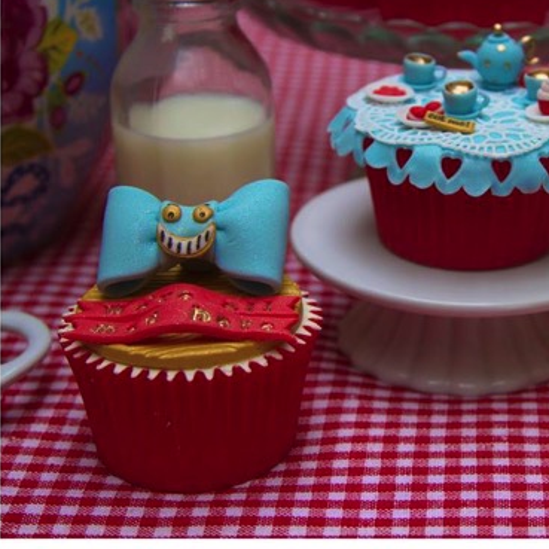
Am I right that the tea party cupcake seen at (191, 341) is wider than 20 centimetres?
Nope
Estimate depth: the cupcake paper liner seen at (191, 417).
Somewhere near 53 centimetres.
